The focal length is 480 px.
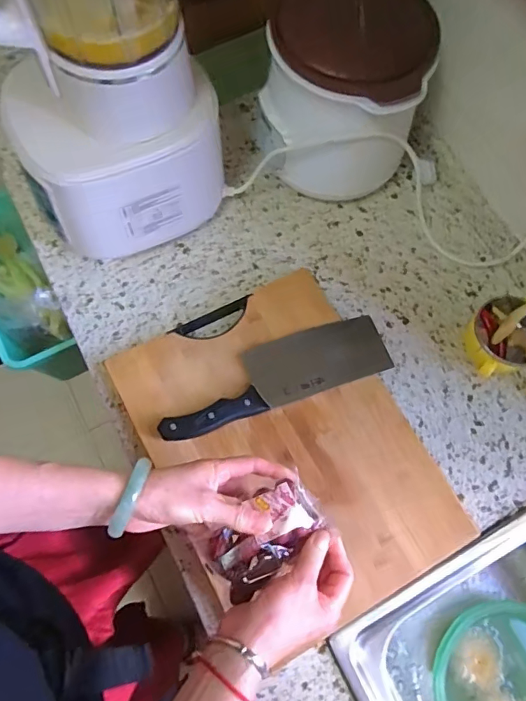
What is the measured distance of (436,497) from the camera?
544 mm

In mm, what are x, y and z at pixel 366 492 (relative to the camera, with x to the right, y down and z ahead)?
(121, 166, 547)

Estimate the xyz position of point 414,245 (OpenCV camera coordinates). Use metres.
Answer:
(0.222, -0.152, 0.709)

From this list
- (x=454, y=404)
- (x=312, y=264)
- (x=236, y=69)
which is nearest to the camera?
(x=454, y=404)

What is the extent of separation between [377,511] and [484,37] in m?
0.609

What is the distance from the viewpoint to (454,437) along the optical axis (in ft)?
1.979

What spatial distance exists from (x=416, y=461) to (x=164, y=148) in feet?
1.492

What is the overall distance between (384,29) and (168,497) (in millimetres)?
552

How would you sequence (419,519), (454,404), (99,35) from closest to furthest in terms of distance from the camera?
(99,35) < (419,519) < (454,404)

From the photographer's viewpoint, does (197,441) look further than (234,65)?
No

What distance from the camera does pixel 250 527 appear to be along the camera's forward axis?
410 mm

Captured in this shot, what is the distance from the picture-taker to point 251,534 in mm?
411

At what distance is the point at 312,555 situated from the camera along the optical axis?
40.4 centimetres

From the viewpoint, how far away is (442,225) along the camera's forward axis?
725 mm

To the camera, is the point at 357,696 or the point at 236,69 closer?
the point at 357,696

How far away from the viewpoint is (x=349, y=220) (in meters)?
0.721

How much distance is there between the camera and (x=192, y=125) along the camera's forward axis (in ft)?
1.840

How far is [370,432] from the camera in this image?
57.2 centimetres

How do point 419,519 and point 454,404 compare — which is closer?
point 419,519

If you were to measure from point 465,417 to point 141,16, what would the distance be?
1.851ft

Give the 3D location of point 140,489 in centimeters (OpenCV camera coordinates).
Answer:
(-9.7, 11.1, 38.1)

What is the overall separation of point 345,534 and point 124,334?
37.3 centimetres

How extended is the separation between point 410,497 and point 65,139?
21.91 inches
